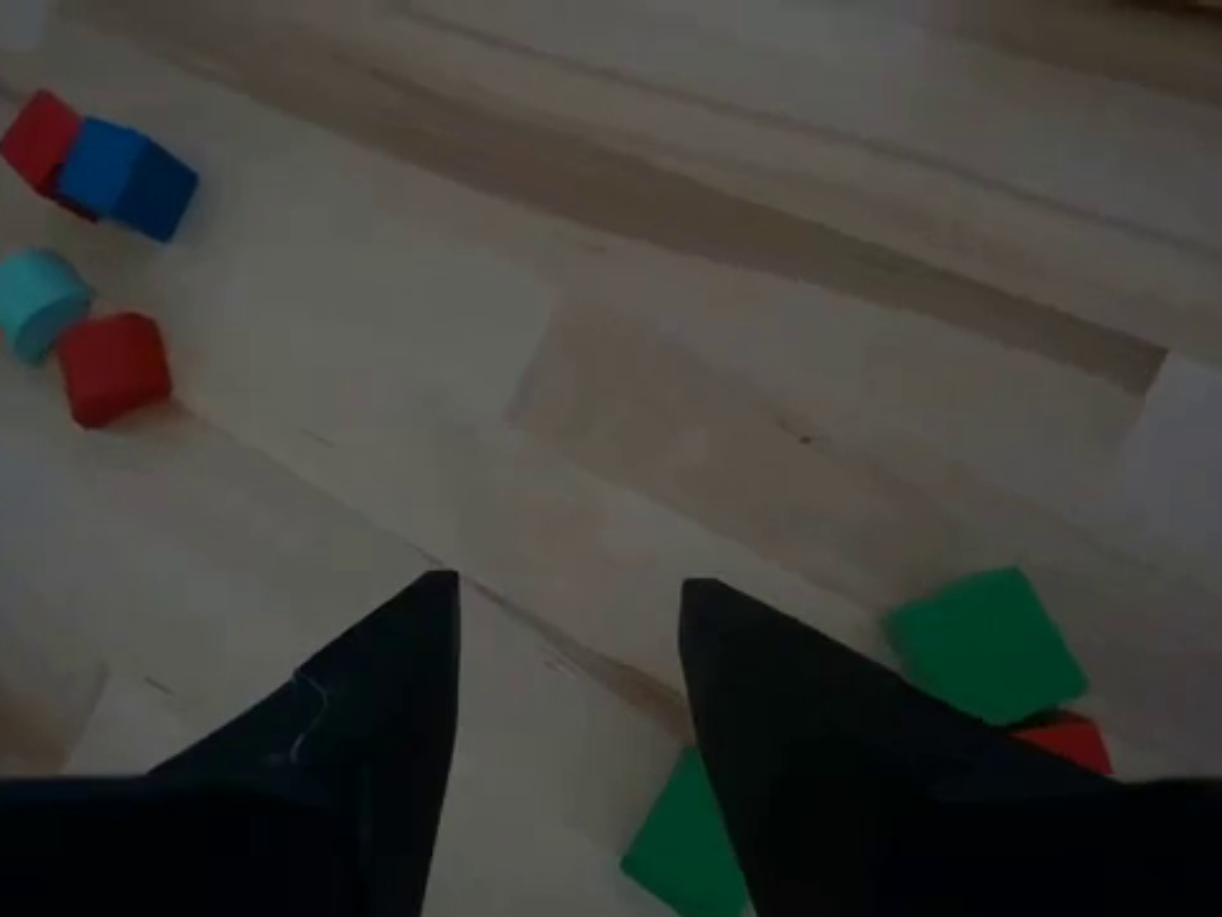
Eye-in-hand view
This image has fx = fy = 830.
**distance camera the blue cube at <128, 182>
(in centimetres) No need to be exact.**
About 29 cm from the camera.

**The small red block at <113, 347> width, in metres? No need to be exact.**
I'd say 0.03 m.

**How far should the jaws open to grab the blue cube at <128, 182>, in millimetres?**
30 mm or so.

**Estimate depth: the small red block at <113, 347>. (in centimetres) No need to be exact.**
That's 29 cm.

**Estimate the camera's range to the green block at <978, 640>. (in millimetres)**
185 mm.

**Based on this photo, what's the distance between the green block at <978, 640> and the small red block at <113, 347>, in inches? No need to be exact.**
About 11 in, straight-line.

